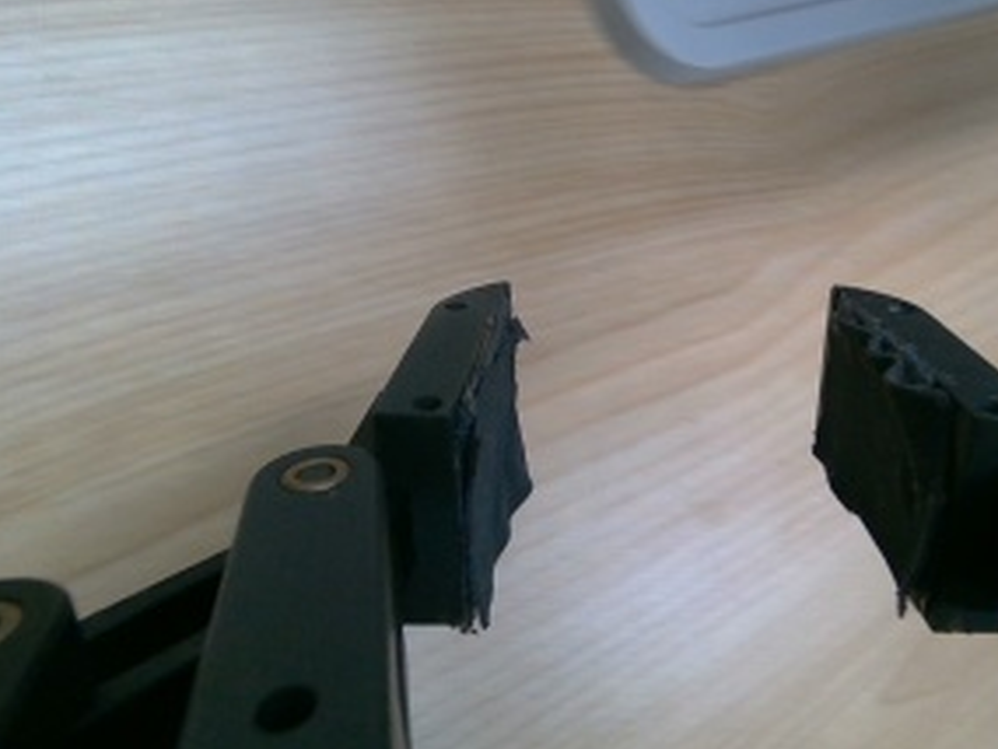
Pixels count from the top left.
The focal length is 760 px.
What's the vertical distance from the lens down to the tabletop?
The lens's height over the tabletop is 0.150 meters.

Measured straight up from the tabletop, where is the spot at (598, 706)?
Relative to the tabletop, the height of the spot at (598, 706) is 0.000 meters.

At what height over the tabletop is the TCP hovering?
The tool tip's height over the tabletop is 0.056 meters.

